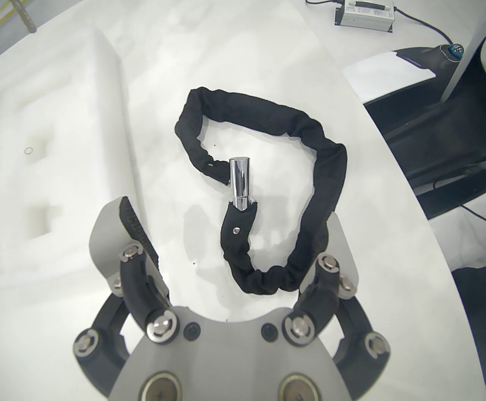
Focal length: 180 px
- Is the cylinder at x=238, y=164 small enough across to fit a 4 centimeters opening? (yes/no)
- yes
- the depth at the cylinder at x=238, y=164?
- 15.7 centimeters
- What is the longest dimension of the cylinder at x=238, y=164?
- 4.7 centimeters
